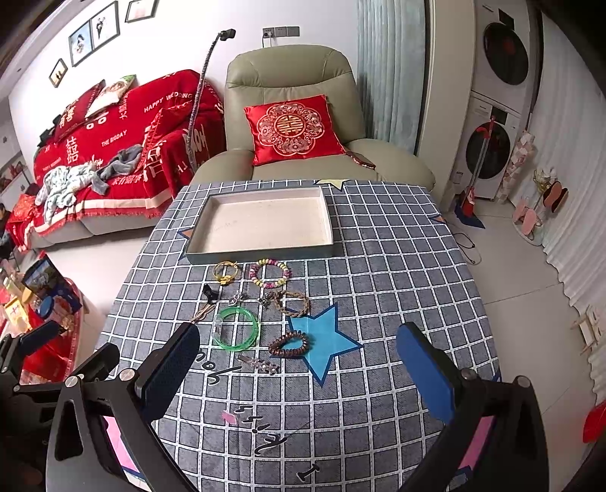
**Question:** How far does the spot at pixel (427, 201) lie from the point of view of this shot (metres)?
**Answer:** around 0.559 m

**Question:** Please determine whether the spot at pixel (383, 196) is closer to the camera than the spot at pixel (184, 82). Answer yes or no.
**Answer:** yes

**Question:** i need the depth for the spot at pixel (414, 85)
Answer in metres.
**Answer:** around 0.750 m

